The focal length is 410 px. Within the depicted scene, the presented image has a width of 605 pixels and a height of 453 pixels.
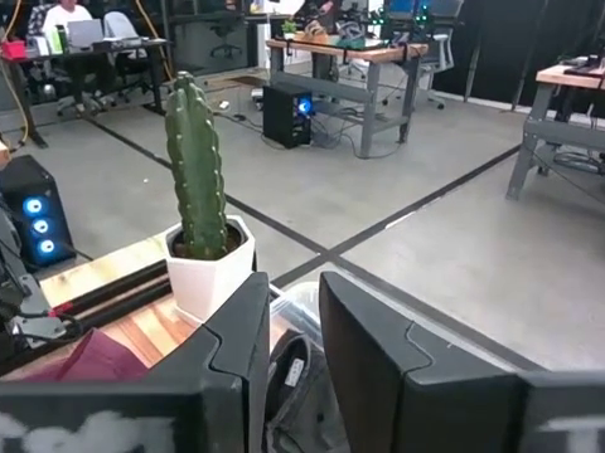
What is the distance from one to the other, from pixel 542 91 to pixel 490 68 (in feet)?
8.153

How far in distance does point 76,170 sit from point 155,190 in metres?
0.848

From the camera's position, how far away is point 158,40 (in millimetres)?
4329

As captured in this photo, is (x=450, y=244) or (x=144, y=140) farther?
(x=144, y=140)

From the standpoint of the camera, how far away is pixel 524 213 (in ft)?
9.174

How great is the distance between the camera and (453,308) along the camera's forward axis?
1.979 meters

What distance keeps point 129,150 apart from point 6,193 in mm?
1883

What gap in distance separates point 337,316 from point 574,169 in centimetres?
349.0

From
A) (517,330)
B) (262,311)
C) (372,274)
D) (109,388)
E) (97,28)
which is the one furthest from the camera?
(97,28)

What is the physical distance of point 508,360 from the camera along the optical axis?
172.7 cm

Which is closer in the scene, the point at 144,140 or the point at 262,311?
the point at 262,311

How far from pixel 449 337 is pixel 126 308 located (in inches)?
59.87

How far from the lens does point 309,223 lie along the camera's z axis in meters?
2.582

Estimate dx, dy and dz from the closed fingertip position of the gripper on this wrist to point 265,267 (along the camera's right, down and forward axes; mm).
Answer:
(-203, 199, 2063)

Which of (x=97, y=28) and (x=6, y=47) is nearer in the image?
(x=6, y=47)

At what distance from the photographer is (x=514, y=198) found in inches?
117.50

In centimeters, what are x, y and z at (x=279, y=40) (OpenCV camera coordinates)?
(-21.9, -169.2, 369.4)

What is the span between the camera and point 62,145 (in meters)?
3.657

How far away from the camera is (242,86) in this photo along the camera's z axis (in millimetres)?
5444

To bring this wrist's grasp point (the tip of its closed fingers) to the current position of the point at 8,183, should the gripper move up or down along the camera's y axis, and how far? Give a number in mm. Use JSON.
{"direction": "up", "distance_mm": 228}

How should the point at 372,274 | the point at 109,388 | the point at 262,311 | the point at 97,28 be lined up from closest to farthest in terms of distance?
the point at 109,388
the point at 262,311
the point at 372,274
the point at 97,28

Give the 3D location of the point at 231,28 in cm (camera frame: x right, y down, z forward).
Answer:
(-96.5, -267.4, 539.7)

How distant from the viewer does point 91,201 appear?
2714 mm

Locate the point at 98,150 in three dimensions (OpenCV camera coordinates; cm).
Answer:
(-187.2, -70.1, 358.0)

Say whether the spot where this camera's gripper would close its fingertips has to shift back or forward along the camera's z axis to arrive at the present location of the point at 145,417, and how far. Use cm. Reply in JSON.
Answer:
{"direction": "back", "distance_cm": 7.6}

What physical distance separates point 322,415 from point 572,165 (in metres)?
3.180

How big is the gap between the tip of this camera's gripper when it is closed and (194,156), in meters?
0.437
